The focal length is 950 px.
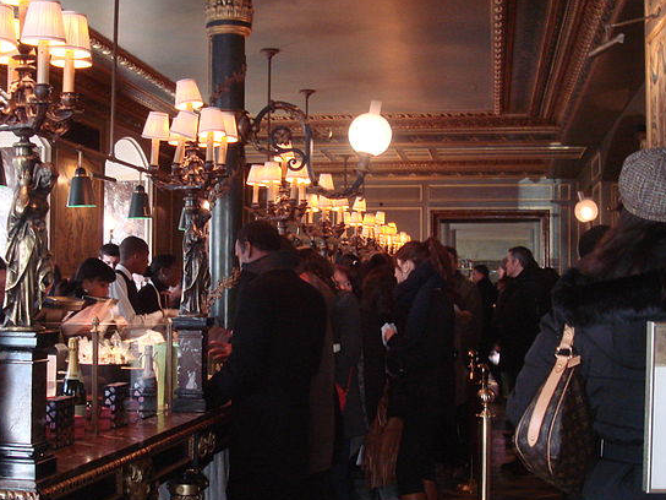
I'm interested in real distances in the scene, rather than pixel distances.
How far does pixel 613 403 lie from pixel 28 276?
1.49 metres

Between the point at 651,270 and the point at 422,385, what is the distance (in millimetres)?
2919

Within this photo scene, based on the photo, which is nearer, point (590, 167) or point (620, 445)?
point (620, 445)

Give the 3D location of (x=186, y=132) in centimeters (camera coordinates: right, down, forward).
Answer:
(-67, -53, 432)

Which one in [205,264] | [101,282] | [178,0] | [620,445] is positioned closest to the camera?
[620,445]

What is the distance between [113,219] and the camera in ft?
43.7

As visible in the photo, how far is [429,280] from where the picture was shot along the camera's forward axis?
5.08m

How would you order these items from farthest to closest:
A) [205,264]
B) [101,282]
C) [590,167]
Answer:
[590,167] > [101,282] > [205,264]

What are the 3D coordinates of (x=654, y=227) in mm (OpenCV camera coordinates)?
(697, -48, 2104)

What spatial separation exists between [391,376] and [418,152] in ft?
37.6

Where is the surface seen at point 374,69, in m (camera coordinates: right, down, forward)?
(0.47, -2.09, 11.12)

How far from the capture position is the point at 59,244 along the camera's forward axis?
35.2 feet

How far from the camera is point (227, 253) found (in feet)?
19.1

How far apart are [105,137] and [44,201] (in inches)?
394

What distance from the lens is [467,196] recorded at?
60.6 ft

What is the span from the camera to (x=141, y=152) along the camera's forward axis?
13262mm

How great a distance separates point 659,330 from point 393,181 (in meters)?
17.1

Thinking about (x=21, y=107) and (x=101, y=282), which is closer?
(x=21, y=107)

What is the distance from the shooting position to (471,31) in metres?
9.63

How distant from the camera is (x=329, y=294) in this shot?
490 cm

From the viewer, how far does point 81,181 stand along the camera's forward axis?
8832 mm

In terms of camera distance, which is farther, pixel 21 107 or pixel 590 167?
pixel 590 167

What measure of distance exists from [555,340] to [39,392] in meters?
1.30
